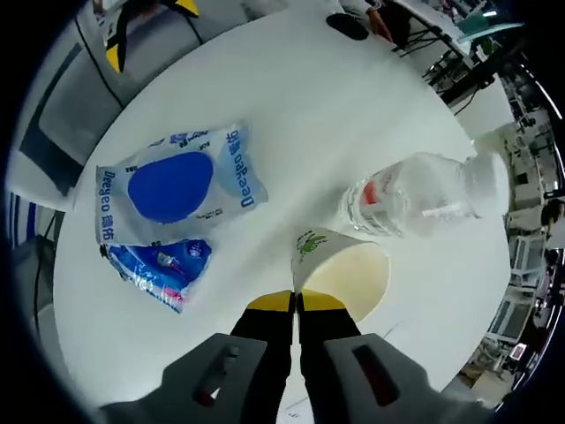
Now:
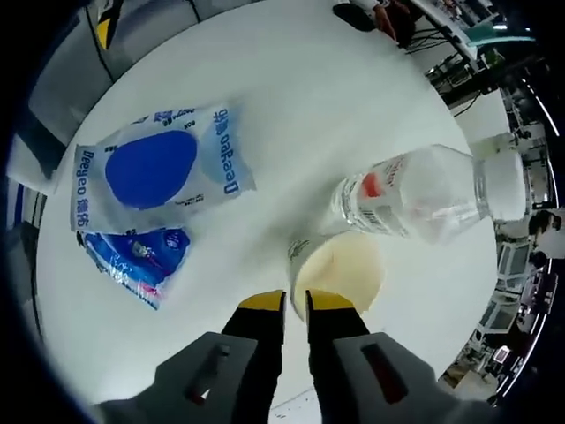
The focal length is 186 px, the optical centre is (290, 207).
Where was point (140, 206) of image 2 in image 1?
[164, 220]
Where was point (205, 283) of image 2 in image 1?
[225, 288]
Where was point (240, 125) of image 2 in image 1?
[251, 144]
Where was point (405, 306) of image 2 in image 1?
[415, 304]
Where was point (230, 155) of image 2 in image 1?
[245, 173]
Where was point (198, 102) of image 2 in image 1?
[208, 121]
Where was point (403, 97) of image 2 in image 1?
[402, 102]
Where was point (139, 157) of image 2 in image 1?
[159, 176]
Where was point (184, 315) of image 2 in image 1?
[206, 319]
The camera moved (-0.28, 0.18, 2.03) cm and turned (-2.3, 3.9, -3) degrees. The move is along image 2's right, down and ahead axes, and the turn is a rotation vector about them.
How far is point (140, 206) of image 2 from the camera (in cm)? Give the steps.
Match in image 1: (164, 220)
Lens distortion: too large to triangulate
Estimated depth ≈ 13.6 cm
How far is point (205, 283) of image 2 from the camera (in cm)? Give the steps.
Match in image 1: (225, 288)
Lens distortion: too large to triangulate
Estimated depth ≈ 17.1 cm
